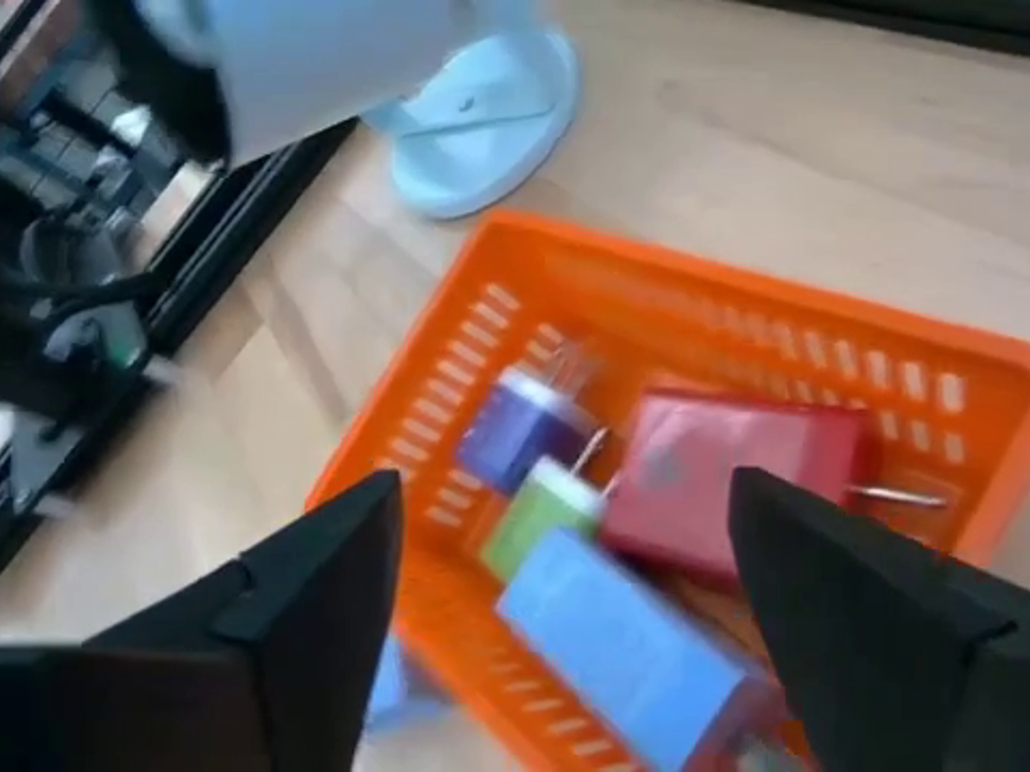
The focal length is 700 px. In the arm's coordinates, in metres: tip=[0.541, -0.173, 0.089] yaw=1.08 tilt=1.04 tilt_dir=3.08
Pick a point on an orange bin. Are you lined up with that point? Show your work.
Orange bin: pixel (986, 376)
Going straight down, the gripper lands at: (767, 615)
Gap right in the picture ≈ 0.060 m
Gap up in the picture ≈ 0.025 m
Picture right, in the arm's axes = (cos(yaw), sin(yaw)) = (cos(1.08), sin(1.08)) = (0.471, 0.882)
Picture up, in the arm's axes = (-sin(yaw), cos(yaw)) = (-0.882, 0.471)
Move = gap right · picture right + gap up · picture up = 0.060 · (0.471, 0.882) + 0.025 · (-0.882, 0.471) = (0.006, 0.065) m
Target = tip + move = (0.541, -0.173) + (0.006, 0.065) = (0.547, -0.108) m
Length of the move = √(0.006² + 0.065²) = 0.065 m
Lined up (within 0.02 m)? 0.065 ≥ 0.02, so no
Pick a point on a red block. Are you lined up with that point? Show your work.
Red block: pixel (694, 472)
Going straight down, the gripper lands at: (767, 615)
Gap right in the picture ≈ -0.003 m
Gap up in the picture ≈ 0.029 m
Picture right, in the arm's axes = (cos(yaw), sin(yaw)) = (cos(1.08), sin(1.08)) = (0.471, 0.882)
Picture up, in the arm's axes = (-sin(yaw), cos(yaw)) = (-0.882, 0.471)
Move = gap right · picture right + gap up · picture up = -0.003 · (0.471, 0.882) + 0.029 · (-0.882, 0.471) = (-0.027, 0.011) m
Target = tip + move = (0.541, -0.173) + (-0.027, 0.011) = (0.514, -0.162) m
Length of the move = √((-0.027)² + 0.011²) = 0.029 m
Lined up (within 0.02 m)? 0.029 ≥ 0.02, so no
